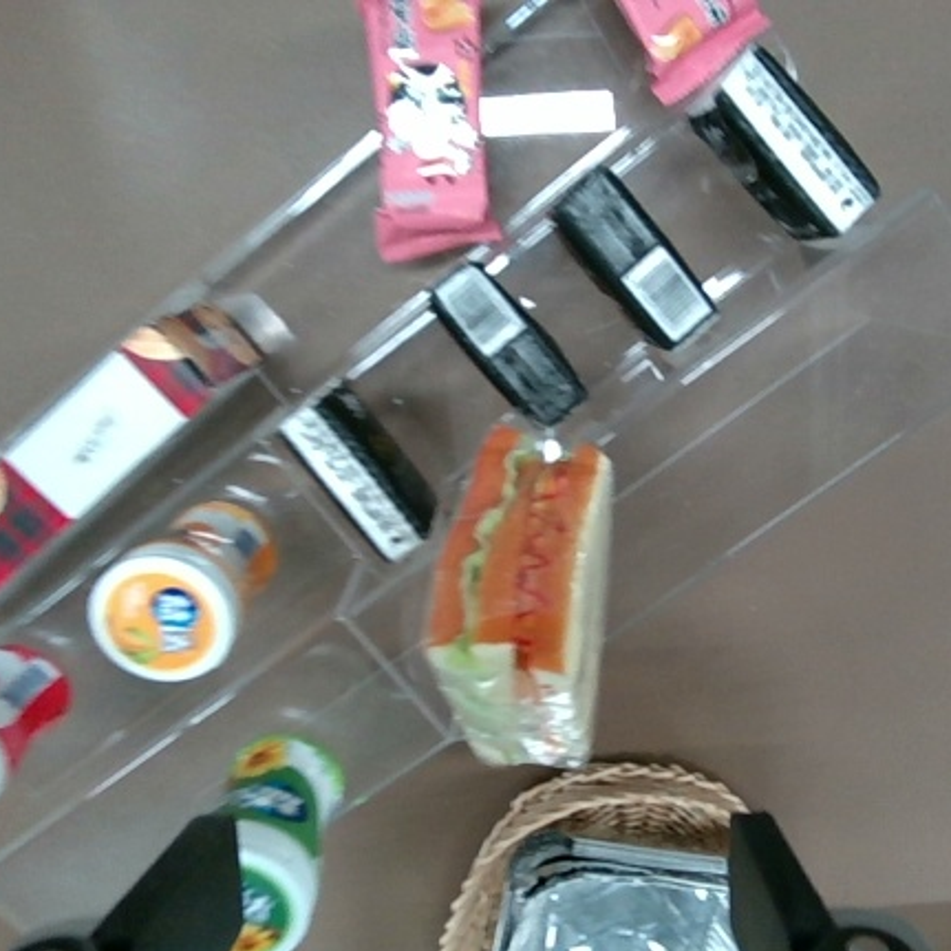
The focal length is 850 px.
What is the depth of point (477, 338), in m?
0.335
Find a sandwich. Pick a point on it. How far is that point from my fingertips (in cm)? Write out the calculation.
Where the fingertips would meet: at (492, 823), depth ≈ 15.5 cm
Sandwich: at (524, 592), depth ≈ 26.8 cm
Ahead = object depth - fingertip depth = 26.8 - 15.5 = 11.3 cm
Right of the fingertips ≈ 0.3 cm
Down from the fingertips ≈ -3.4 cm
Total distance = √(ahead² + right² + down²) = √(11.3² + 0.3² + (-3.4)²) = 11.8 cm
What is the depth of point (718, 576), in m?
0.521
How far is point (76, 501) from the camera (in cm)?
38.3
